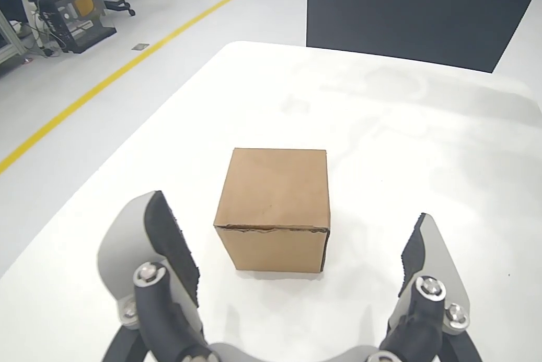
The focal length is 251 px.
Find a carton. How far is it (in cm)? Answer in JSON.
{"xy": [274, 209], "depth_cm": 18.1}
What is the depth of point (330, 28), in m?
0.95
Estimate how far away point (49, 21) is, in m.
1.88
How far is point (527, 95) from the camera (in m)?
0.40
